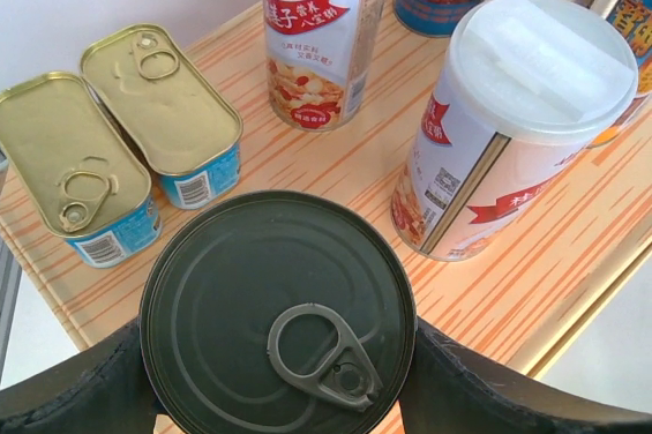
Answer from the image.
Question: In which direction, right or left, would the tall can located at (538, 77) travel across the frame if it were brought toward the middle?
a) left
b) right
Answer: a) left

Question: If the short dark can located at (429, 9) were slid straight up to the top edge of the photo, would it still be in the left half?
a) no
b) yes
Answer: a) no

